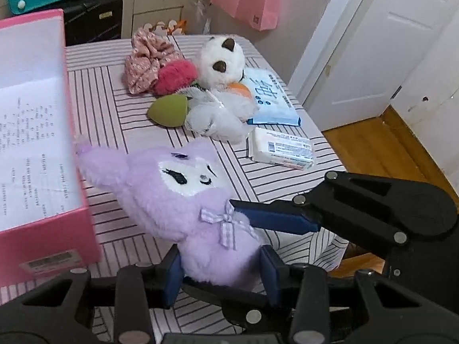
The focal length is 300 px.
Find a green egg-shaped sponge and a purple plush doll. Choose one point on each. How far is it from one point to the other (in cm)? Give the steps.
Green egg-shaped sponge: at (169, 112), depth ≈ 34.3 cm
Purple plush doll: at (175, 193), depth ≈ 14.8 cm
Gap in the image plane ≈ 9.7 cm
Depth gap = 34.3 - 14.8 = 19.5 cm
Distance = sqrt(gap in the image plane^2 + depth gap^2) = sqrt(9.7^2 + 19.5^2) = 21.8 cm
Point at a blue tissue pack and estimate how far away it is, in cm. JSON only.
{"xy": [275, 106], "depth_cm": 41.1}
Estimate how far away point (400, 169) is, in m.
1.490
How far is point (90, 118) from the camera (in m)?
0.344
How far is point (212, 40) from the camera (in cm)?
38.4
